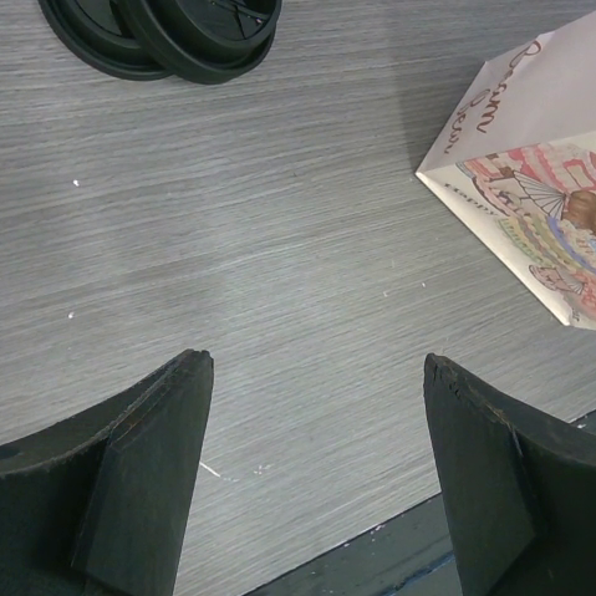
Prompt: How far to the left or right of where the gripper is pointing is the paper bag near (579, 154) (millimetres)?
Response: 132 mm right

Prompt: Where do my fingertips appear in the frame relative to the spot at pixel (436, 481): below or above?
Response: above

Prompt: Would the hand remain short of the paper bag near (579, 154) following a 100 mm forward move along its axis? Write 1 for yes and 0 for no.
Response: 1

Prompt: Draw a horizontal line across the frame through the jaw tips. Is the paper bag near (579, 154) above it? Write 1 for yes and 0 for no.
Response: 1

